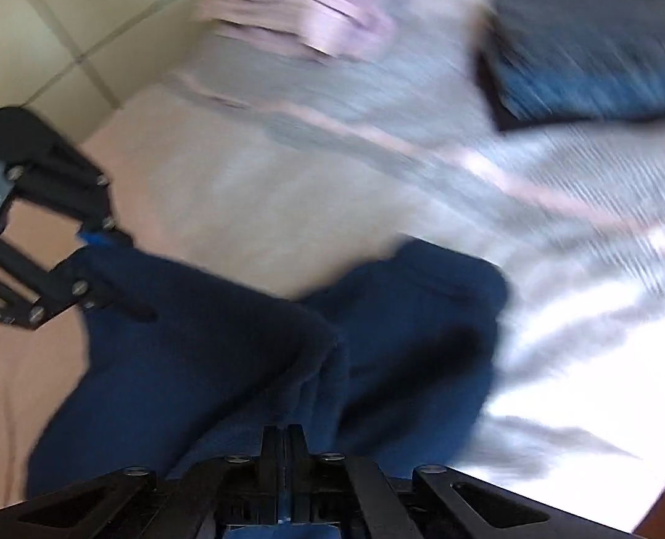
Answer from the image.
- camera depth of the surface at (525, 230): 357 mm
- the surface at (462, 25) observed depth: 581 mm
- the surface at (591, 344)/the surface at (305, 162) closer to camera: the surface at (591, 344)
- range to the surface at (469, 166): 437 mm
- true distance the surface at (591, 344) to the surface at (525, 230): 119 mm
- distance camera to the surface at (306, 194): 514 mm
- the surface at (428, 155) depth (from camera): 476 mm
